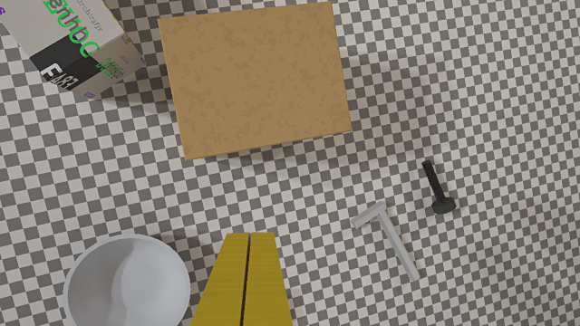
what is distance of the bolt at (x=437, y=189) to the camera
Depth: 12.9 in.
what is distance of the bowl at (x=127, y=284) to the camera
Depth: 11.1 in.
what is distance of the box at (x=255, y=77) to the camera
Depth: 8.0 in.
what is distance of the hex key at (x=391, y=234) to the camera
Depth: 12.7 in.
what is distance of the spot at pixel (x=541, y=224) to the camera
Depth: 14.5 in.
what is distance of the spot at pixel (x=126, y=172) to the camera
Depth: 11.1 in.
